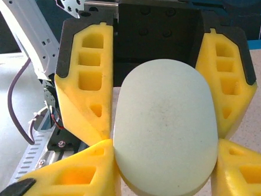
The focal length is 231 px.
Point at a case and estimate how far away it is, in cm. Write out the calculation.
Location: (166, 130)
Endpoints: (114, 136), (216, 125)
Apparent size = sqrt((216 - 114)^2 + (136 - 125)^2) = 103 px
True size: about 3.9 cm
Depth = focal length * true size / apparent size = 231 * 3.9 / 103 = 8.7 cm
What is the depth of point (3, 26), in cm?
79.2
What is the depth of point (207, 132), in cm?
8.7
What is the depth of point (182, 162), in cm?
8.0
